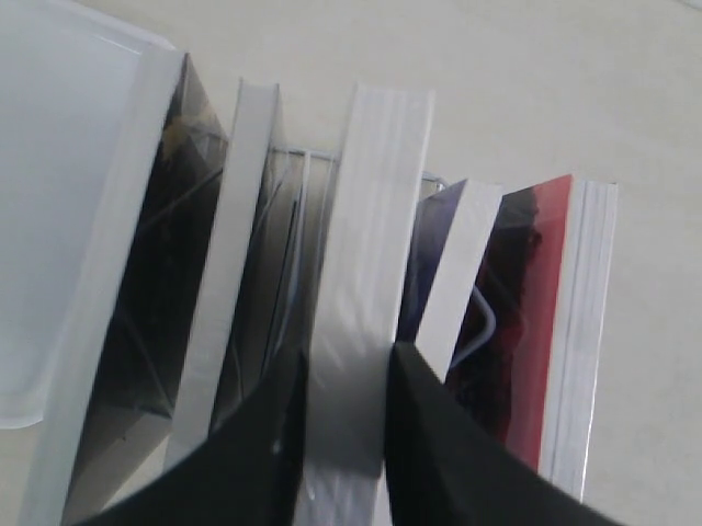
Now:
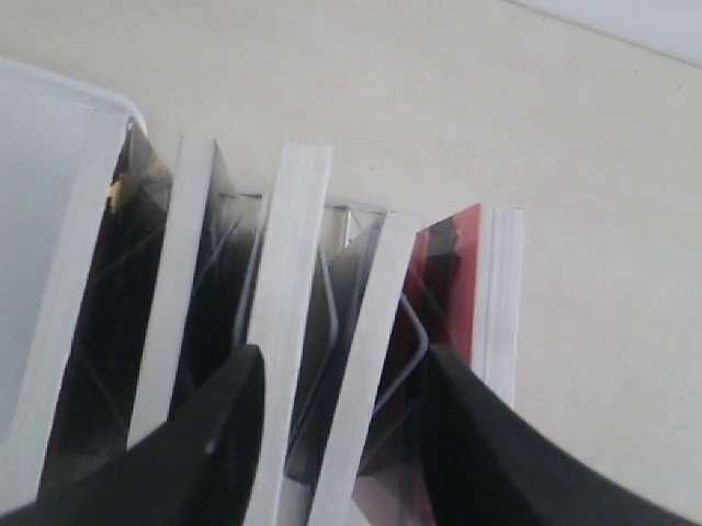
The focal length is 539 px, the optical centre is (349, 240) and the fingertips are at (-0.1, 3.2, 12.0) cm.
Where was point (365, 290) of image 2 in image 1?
[437, 267]
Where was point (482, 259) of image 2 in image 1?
[569, 238]
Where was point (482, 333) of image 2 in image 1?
[564, 321]
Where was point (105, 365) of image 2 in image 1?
[146, 324]
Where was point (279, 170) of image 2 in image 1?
[352, 120]
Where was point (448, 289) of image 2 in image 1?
[521, 270]
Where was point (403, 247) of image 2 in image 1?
[483, 220]
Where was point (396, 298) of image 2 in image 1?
[473, 278]
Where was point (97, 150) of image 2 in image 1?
[149, 87]
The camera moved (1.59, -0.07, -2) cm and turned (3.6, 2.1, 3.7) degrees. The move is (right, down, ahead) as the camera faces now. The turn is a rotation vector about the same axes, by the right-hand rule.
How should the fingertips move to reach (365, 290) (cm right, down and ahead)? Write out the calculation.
Match in image 1: (437, 267)
Lens distortion: small
Without the rotation = (437, 267) rotated by (-3.6, -2.1, -3.7) degrees = (420, 296)
Disparity in x = 420 − 365 = 55 px
Pixels from centre = 420 − 349 = 71 px
Depth = (focal length × move right − pixels from centre × move ahead) / disparity = (539 × 1.59 − 71 × (-2)) / 55 = (857.01 − (-142)) / 55 = 999.01 / 55 = 18.2 cm
Right of the camera = (x − centre x) × depth / focal length = (365 − 349) × 18.2 / 539 = 0.5 cm
Down from the camera = (y − centre y) × depth / focal length = (290 − 240) × 18.2 / 539 = 1.7 cm
From the fingertips = (right, down, depth) − fingertips = (0.5, 1.7, 18.2) − (-0.1, 3.2, 12.0) = (0.6, -1.5, 6.2) cm
If I closed now, would that point be between the fingertips? no
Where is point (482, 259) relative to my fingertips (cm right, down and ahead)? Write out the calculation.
Match in image 1: (569, 238)
Lens distortion: small
Without the rotation = (569, 238) rotated by (-3.6, -2.1, -3.7) degrees = (547, 258)
Disparity in x = 547 − 482 = 65 px
Pixels from centre = 547 − 349 = 198 px
Depth = (focal length × move right − pixels from centre × move ahead) / disparity = (539 × 1.59 − 198 × (-2)) / 65 = (857.01 − (-396)) / 65 = 1253.01 / 65 = 19.3 cm
Right of the camera = (x − centre x) × depth / focal length = (482 − 349) × 19.3 / 539 = 4.8 cm
Down from the camera = (y − centre y) × depth / focal length = (259 − 240) × 19.3 / 539 = 0.7 cm
From the fingertips = (right, down, depth) − fingertips = (4.8, 0.7, 19.3) − (-0.1, 3.2, 12.0) = (4.9, -2.5, 7.3) cm
If I closed now, would that point be between the fingertips? no
